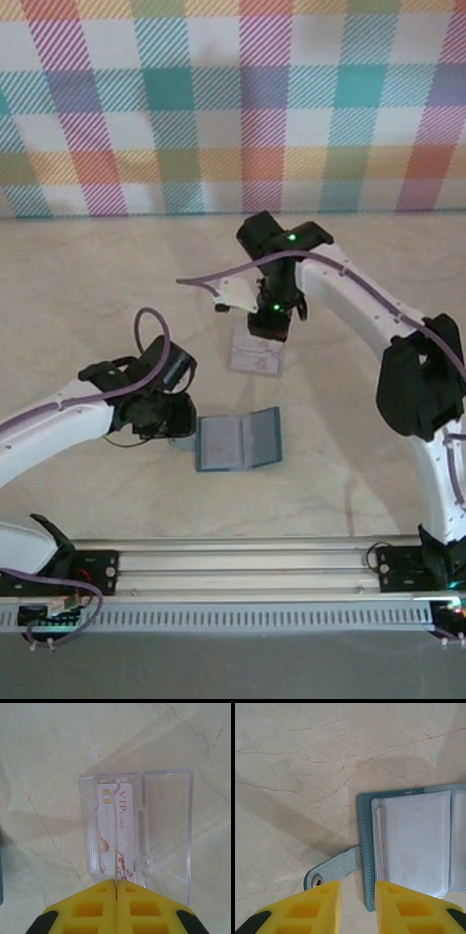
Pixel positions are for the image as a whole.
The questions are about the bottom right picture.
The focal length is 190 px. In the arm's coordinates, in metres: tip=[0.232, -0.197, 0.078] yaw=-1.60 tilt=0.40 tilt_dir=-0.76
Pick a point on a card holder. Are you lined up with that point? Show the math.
Card holder: at (417, 843)
Going straight down, the gripper lands at: (337, 854)
Error right in the image ~ 0.066 m
Error up in the image ~ 0.005 m
Image right, in the arm's axes = (cos(yaw), sin(yaw)) = (cos(-1.60), sin(-1.60)) = (-0.029, -1.000)
Image up, in the arm's axes = (-sin(yaw), cos(yaw)) = (1.000, -0.029)
Move = error right * image right + error up * image up = 0.066 * (-0.029, -1.000) + 0.005 * (1.000, -0.029) = (0.003, -0.066) m
Target = tip + move = (0.232, -0.197) + (0.003, -0.066) = (0.235, -0.263) m
Length of the move = sqrt(0.003**2 + (-0.066)**2) = 0.066 m
Lined up (within 0.02 m)? 0.066 >= 0.02, so no
